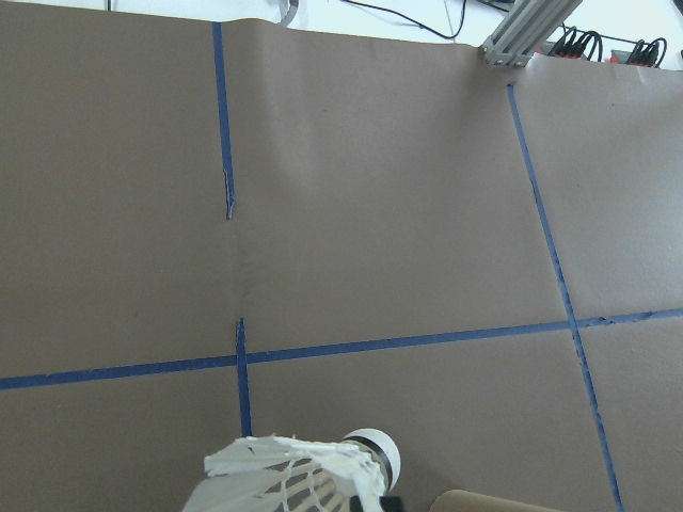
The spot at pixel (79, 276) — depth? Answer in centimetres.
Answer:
46.7 centimeters
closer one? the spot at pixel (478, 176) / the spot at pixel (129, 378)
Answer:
the spot at pixel (129, 378)
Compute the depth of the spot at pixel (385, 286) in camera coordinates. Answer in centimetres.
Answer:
55.1 centimeters
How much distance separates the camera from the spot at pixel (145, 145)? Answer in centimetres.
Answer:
52.3 centimeters
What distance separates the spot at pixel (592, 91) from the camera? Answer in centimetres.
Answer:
74.2 centimeters
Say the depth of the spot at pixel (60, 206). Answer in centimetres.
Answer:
48.1 centimeters
